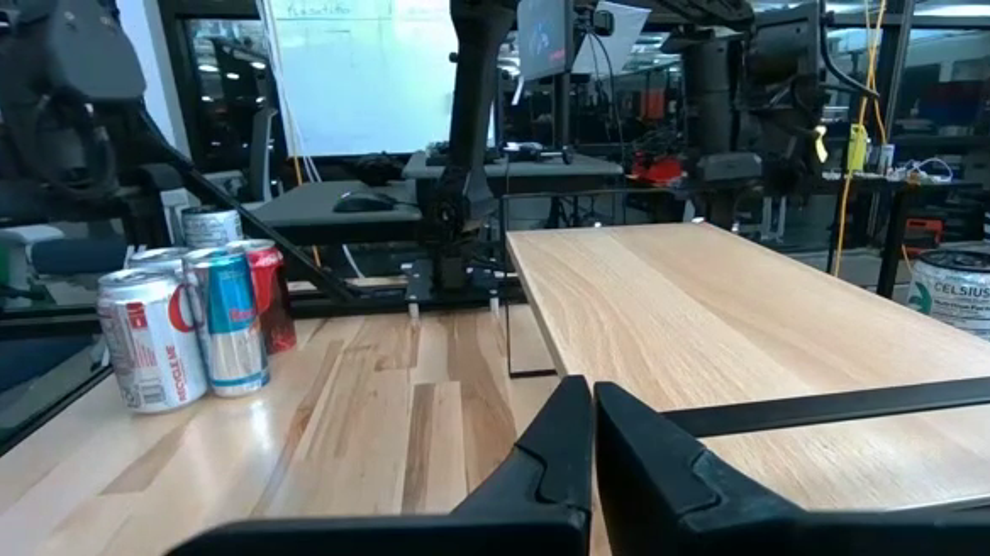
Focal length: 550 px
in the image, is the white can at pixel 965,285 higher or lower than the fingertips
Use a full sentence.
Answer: In the image, the white can at pixel 965,285 appears higher than the fingertips.
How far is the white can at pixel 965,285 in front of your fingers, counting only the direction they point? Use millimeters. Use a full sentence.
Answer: Counting only the direction the gripper points, the white can at pixel 965,285 is ahead of the jaw tips by 226 mm.
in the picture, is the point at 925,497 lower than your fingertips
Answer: Yes.
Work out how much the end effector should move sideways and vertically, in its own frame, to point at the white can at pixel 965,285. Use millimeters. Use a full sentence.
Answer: To line the gripper up with the white can at pixel 965,285 in its own frame, it should move 247 mm to the right and 52 mm down.
